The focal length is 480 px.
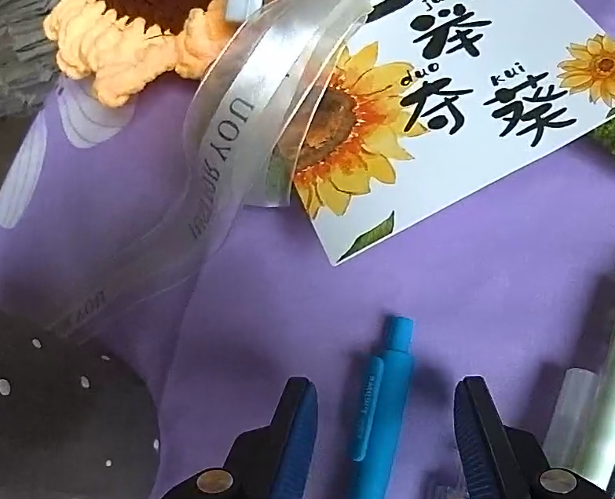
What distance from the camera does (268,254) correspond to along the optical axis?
16.6 centimetres

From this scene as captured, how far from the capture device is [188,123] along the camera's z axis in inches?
5.42

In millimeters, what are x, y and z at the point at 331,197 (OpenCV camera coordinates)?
(7, -15, 137)

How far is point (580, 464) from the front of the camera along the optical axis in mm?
94

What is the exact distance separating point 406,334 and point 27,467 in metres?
0.112

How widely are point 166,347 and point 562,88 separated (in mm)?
156

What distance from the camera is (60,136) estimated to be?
25.4 cm

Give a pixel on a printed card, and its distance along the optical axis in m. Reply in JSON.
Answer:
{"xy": [469, 96], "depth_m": 0.130}

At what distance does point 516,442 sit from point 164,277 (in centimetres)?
13.8

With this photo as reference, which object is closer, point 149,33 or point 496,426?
point 496,426

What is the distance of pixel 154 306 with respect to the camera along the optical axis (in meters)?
0.177

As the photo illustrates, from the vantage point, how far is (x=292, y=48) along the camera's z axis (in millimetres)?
123

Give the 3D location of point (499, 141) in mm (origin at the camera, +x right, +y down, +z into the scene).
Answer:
(52, -30, 123)

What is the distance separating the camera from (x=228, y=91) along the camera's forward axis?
12.7 centimetres

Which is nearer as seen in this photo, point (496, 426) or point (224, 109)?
point (496, 426)

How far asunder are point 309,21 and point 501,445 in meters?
0.115

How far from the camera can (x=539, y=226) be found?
13.5 cm

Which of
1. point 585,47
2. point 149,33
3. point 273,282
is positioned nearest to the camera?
point 585,47
